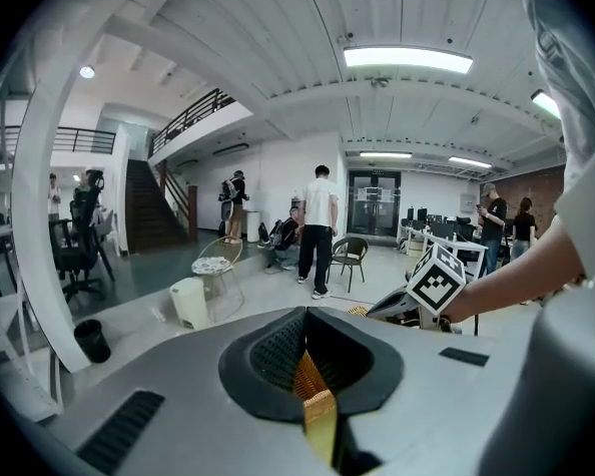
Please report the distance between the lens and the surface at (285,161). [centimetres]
322.3 cm
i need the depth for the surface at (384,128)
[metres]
2.419 m
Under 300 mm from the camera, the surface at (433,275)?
yes
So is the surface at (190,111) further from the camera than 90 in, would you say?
yes
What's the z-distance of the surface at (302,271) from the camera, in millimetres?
2164 mm
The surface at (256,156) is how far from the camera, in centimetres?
349.4 cm
